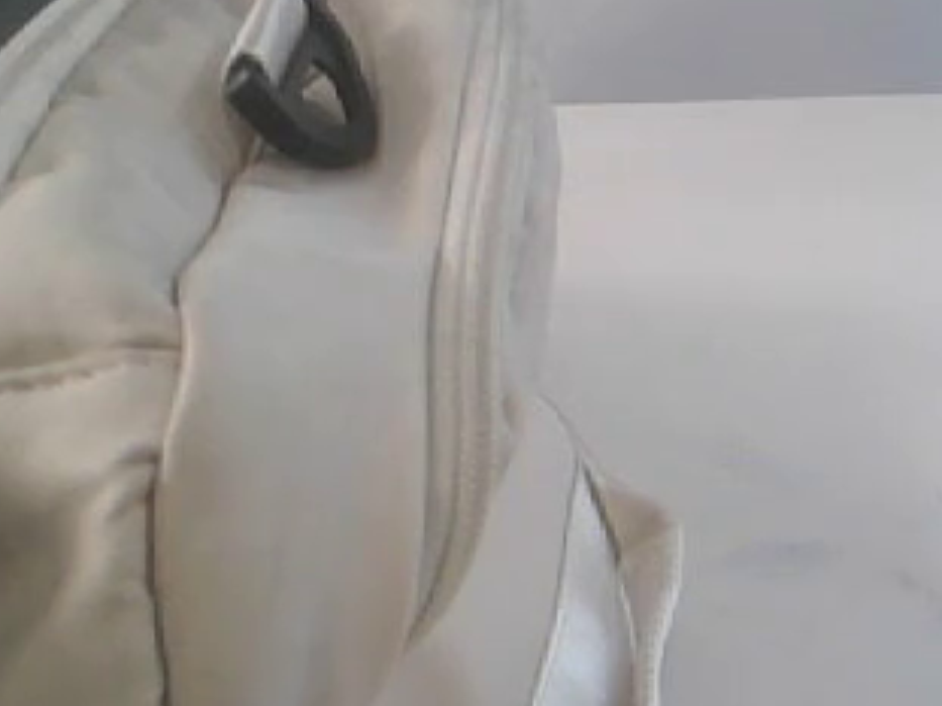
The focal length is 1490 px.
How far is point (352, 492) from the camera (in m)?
0.20
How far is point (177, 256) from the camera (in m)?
0.21
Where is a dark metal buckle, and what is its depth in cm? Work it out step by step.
Location: (310, 65)
Edges: (246, 18), (363, 161)
Apparent size = sqrt((363 - 246)^2 + (161 - 18)^2) = 185 px
Physical size ≈ 3.1 cm
Depth = focal length * physical size / apparent size = 1490 * 3.1 / 185 = 25.0 cm
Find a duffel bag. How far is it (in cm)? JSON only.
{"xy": [274, 486], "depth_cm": 18.6}
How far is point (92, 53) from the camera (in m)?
0.25
